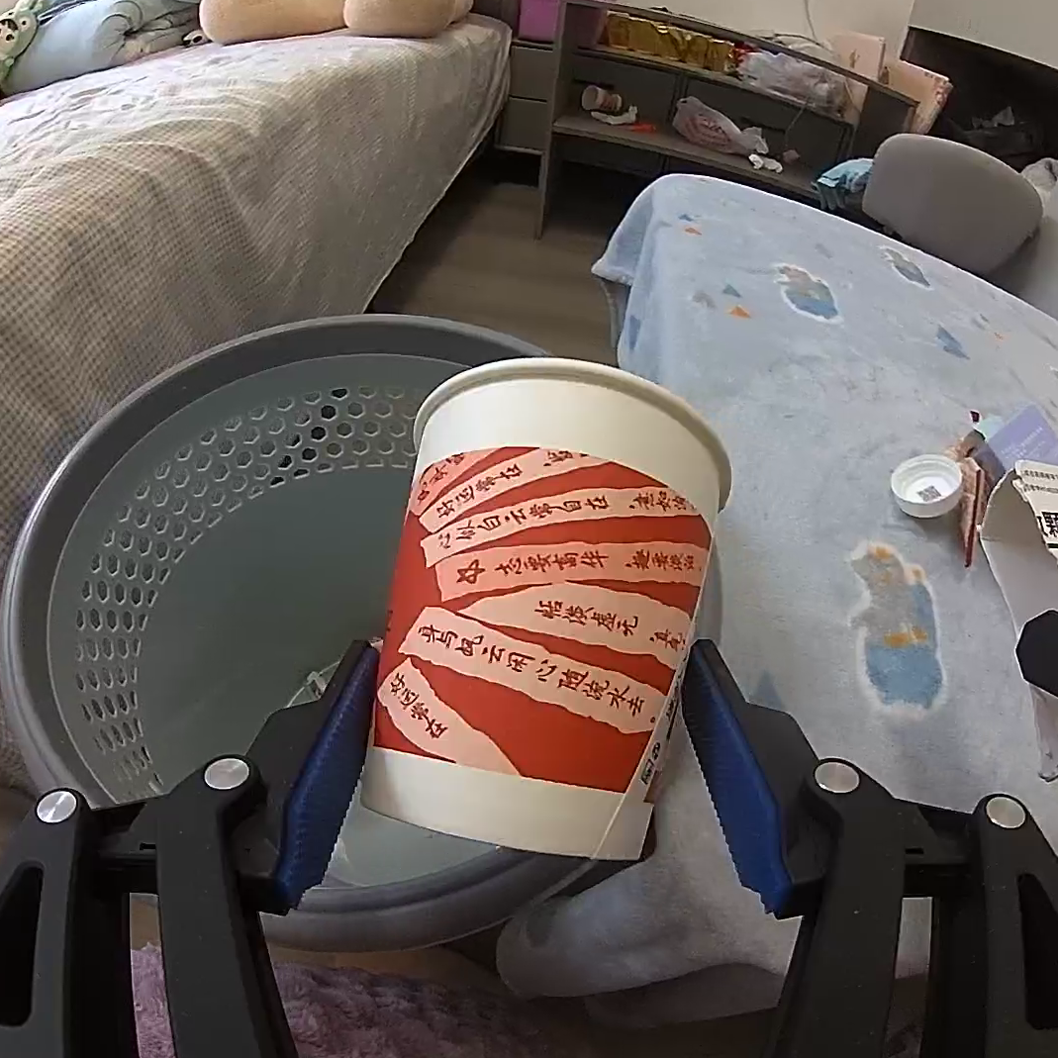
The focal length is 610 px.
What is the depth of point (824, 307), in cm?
40.7
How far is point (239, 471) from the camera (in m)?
0.29
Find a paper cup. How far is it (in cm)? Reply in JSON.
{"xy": [568, 490], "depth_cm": 9.8}
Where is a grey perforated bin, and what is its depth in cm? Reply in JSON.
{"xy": [206, 552], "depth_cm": 29.2}
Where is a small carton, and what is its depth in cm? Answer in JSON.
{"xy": [1052, 552], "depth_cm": 11.6}
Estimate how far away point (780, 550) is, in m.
0.25
